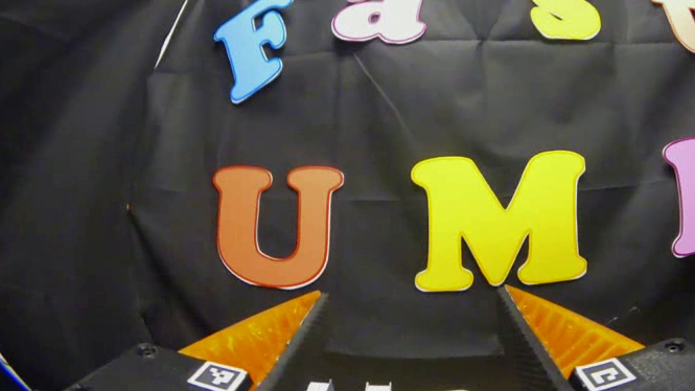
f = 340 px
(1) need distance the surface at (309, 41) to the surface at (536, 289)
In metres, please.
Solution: 0.803 m.
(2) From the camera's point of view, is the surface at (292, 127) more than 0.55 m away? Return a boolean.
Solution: True
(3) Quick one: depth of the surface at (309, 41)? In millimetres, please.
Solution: 729 mm.
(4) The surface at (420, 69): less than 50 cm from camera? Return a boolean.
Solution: False
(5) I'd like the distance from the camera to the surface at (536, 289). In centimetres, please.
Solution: 53.1 cm.
